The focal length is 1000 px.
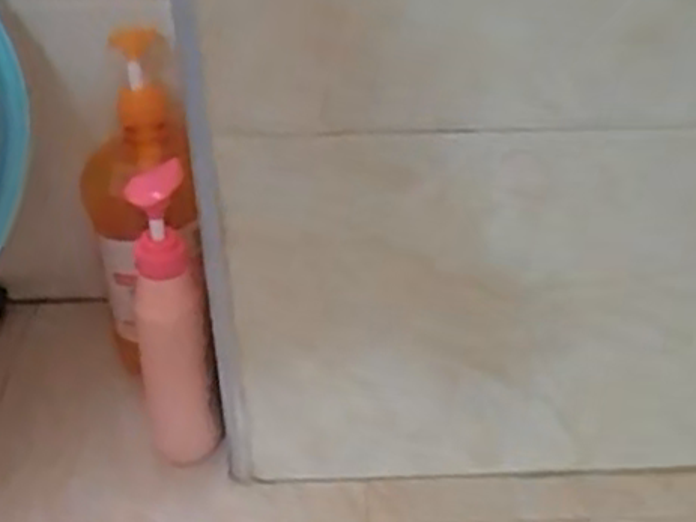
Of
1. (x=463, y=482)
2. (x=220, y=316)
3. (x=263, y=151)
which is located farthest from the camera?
(x=463, y=482)

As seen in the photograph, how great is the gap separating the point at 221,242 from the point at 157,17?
0.202 meters

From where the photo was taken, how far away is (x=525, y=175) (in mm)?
596

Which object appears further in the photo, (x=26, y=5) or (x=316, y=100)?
(x=26, y=5)

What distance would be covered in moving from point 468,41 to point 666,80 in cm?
12.1

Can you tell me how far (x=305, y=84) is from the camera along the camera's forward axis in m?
0.555

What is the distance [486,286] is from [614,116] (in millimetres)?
136

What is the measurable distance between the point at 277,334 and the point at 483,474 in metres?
0.197

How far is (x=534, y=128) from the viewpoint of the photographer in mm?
579

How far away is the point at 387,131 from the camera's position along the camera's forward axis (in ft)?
1.899

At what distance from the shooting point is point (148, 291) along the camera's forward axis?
679 mm

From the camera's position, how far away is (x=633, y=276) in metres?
0.633

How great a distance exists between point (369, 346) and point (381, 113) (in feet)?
0.552

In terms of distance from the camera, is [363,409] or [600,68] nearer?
[600,68]

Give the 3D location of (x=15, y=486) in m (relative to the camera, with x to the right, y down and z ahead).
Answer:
(-0.247, 0.168, 0.752)

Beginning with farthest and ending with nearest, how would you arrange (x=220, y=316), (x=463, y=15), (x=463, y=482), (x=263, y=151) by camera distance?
(x=463, y=482)
(x=220, y=316)
(x=263, y=151)
(x=463, y=15)

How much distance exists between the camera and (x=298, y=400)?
0.692 m

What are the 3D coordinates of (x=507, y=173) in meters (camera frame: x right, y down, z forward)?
(0.095, -0.052, 0.596)

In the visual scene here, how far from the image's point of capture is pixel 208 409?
73.7 cm

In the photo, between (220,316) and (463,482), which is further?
(463,482)

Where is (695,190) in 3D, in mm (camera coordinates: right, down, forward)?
(212, -43, 606)

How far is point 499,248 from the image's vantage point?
0.630 m

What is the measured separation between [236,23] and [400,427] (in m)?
0.306
